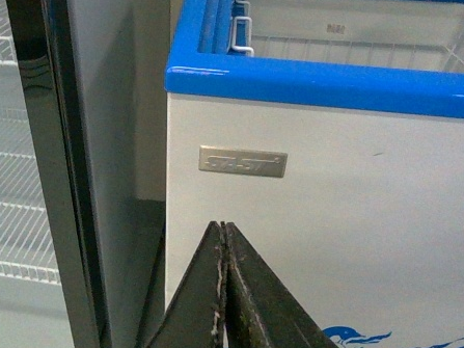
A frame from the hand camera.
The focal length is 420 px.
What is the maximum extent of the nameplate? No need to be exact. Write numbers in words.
seventy-one millimetres
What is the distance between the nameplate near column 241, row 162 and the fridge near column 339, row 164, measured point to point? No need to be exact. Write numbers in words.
seventy-nine millimetres
